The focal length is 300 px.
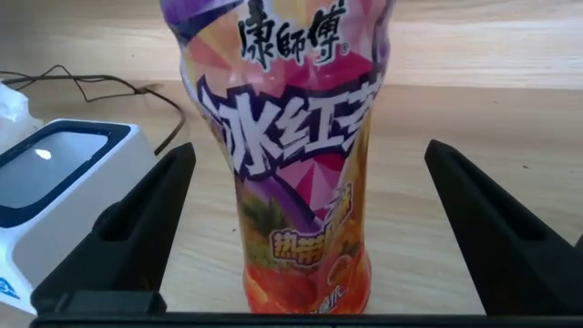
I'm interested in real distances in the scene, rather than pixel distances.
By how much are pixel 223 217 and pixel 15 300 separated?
11.9 centimetres

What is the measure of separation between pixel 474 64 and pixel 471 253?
0.347 metres

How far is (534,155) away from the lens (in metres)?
0.252

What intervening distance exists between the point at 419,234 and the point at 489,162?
11.1 centimetres

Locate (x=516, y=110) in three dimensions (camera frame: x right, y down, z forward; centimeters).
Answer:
(23.8, -5.6, 31.4)

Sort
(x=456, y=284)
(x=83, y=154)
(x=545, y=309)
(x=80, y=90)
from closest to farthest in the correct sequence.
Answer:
(x=545, y=309) → (x=456, y=284) → (x=83, y=154) → (x=80, y=90)

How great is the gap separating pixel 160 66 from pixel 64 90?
0.600 ft

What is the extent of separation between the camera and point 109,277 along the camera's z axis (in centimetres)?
6.4

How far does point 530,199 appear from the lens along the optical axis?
0.213 m

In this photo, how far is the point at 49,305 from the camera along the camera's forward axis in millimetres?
59

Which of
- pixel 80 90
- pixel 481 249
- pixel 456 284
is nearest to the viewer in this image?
pixel 481 249

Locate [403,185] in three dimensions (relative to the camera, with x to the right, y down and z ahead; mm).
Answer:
(88, 17, 234)

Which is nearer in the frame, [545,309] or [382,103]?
[545,309]

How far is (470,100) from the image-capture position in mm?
342

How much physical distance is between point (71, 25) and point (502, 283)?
68.3cm

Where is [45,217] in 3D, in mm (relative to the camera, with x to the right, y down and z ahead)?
(-124, 27, 151)

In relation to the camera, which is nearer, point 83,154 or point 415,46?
point 83,154

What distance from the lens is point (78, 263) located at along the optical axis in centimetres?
6.7

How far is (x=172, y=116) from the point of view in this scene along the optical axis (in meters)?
0.387

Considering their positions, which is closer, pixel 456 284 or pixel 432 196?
pixel 456 284

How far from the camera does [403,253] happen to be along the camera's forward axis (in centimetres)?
18.2

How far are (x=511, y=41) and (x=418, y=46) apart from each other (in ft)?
0.316

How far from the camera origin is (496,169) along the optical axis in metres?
0.242
